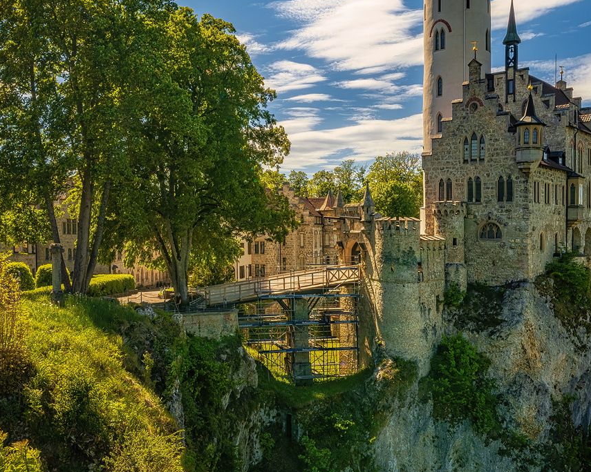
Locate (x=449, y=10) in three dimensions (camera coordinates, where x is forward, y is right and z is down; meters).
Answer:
(36.07, 11.75, -17.25)

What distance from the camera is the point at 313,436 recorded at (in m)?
28.2

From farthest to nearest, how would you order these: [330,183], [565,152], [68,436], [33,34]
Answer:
1. [330,183]
2. [565,152]
3. [33,34]
4. [68,436]

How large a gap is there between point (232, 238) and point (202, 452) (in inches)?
493

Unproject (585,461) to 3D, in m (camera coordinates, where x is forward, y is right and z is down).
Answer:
(31.77, 18.22, 14.07)

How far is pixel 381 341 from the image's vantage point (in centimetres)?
2989

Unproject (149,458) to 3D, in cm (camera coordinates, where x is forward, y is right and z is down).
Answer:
(1457, -396, 605)

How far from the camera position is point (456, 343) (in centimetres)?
3058

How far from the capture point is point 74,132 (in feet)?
74.8

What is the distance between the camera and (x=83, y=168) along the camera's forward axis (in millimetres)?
23132

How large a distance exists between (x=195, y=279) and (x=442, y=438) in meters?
22.4

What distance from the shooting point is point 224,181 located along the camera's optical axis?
26.6 meters

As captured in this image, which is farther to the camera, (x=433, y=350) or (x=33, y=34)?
(x=433, y=350)

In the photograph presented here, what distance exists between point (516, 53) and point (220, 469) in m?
30.9

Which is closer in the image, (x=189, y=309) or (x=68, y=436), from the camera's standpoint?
(x=68, y=436)

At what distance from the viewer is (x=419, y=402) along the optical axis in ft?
98.4

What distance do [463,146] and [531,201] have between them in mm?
5445

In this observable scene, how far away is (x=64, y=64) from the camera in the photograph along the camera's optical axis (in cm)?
2272

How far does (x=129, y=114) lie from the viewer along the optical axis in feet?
73.7

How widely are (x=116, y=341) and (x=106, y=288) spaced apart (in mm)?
17908

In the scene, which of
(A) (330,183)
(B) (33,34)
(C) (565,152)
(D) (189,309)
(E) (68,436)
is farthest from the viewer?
(A) (330,183)

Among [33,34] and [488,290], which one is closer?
[33,34]

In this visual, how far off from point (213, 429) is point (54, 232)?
1186 cm
